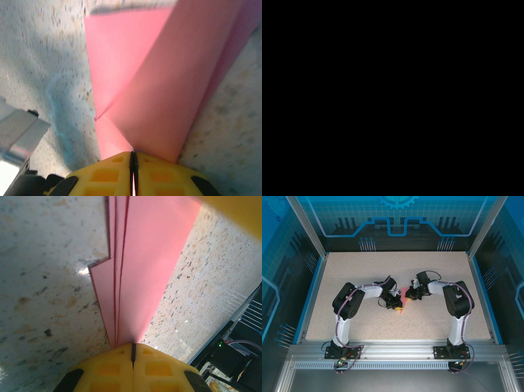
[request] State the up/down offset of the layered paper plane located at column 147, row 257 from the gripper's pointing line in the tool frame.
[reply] Up 57 mm.
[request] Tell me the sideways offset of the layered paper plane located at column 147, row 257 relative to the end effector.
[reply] Right 5 mm.
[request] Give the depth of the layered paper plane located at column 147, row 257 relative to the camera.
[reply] 64 mm.
